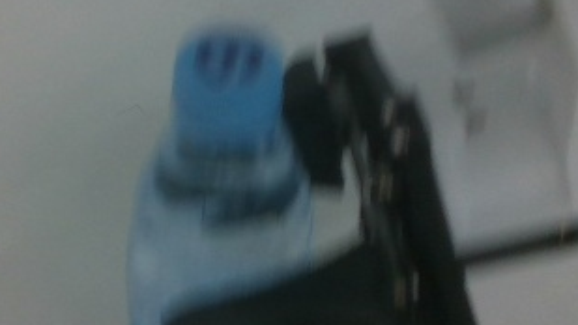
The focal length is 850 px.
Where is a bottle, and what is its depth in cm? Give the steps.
Pixel: (223, 213)
Opposite edges: (135, 214), (309, 238)
Size in the image = √((309 − 135)² + (238 − 214)²) = 176 px
Actual size ≈ 6.2 cm
Depth = focal length × actual size ÷ size in the image = 850 × 6.2 ÷ 176 = 29.9 cm
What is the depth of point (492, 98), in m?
0.243
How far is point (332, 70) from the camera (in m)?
0.300
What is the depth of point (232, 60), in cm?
27.0
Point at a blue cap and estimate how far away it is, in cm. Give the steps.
Pixel: (227, 92)
Opposite edges: (174, 84), (281, 84)
Size in the image = 281 − 174 = 107 px
Actual size ≈ 3.4 cm
Depth = focal length × actual size ÷ size in the image = 850 × 3.4 ÷ 107 = 27.0 cm
